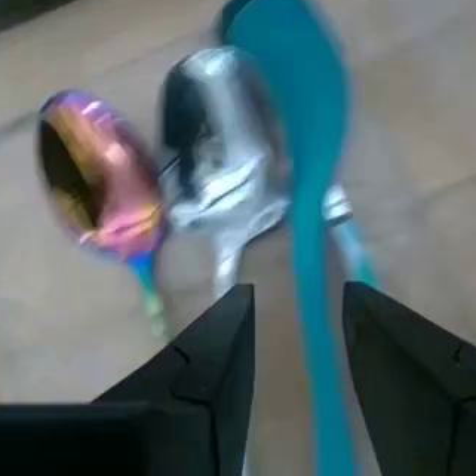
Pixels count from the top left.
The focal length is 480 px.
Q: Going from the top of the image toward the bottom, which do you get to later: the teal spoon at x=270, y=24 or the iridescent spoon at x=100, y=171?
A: The iridescent spoon.
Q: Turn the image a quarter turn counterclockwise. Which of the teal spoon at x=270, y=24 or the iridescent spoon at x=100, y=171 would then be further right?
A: The iridescent spoon.
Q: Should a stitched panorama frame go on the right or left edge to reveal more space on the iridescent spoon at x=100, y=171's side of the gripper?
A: Left.
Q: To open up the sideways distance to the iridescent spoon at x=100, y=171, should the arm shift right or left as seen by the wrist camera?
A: Right.
